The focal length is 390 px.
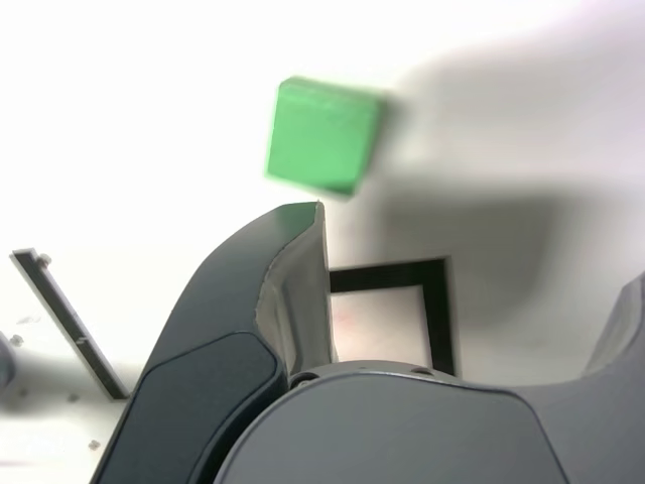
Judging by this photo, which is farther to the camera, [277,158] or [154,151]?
[154,151]

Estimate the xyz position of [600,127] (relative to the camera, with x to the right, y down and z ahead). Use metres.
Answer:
(0.125, -0.051, 0.173)

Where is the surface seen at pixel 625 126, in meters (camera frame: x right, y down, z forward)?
(0.135, -0.051, 0.172)

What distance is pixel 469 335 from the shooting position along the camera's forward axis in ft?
0.79

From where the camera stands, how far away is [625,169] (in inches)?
7.10

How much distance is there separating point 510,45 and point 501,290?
12.7cm

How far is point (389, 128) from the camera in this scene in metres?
0.19

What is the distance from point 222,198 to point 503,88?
15.1 centimetres

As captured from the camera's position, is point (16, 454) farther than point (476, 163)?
Yes

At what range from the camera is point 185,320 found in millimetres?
79

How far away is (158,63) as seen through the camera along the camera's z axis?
0.629 feet

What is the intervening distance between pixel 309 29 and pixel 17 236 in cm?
23.6

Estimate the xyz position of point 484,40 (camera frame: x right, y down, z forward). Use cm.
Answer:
(7.0, -8.5, 16.5)

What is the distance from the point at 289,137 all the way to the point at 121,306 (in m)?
0.20

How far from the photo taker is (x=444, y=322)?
23.9cm

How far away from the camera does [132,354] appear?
30.3 centimetres

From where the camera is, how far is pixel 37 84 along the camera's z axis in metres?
0.21

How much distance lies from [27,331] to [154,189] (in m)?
0.19

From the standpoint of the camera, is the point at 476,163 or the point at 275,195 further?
the point at 275,195

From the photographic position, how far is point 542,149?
182 millimetres

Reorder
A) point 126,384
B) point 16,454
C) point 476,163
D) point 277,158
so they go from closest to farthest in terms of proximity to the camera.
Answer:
point 277,158 → point 476,163 → point 126,384 → point 16,454

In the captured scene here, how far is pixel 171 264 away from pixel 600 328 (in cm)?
25.9

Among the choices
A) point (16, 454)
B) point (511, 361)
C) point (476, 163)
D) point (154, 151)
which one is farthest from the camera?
point (16, 454)
